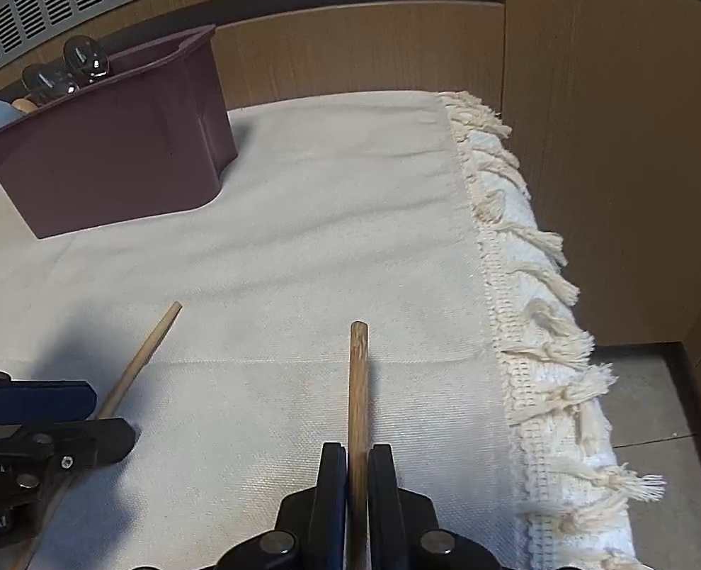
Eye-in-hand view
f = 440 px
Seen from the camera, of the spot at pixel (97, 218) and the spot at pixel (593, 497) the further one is the spot at pixel (97, 218).
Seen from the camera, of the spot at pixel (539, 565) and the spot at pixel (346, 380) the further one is the spot at pixel (346, 380).
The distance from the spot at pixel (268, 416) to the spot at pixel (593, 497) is thirteen centimetres.
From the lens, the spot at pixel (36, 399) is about fourteen centimetres away.
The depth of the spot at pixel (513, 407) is fifteen centimetres.
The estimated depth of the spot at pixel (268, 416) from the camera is sixteen centimetres.
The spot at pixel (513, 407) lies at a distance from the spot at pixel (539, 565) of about six centimetres.
